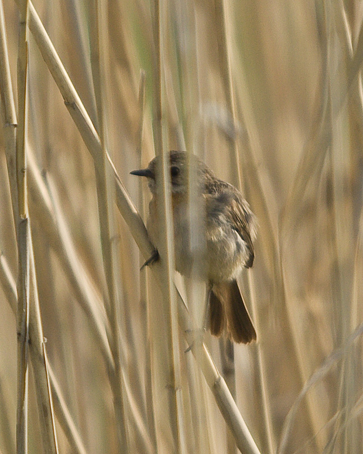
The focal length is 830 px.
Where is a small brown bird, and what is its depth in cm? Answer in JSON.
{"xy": [218, 239], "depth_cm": 45.6}
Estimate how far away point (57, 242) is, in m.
0.384
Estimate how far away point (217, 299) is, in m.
0.489
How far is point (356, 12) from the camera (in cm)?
40.9
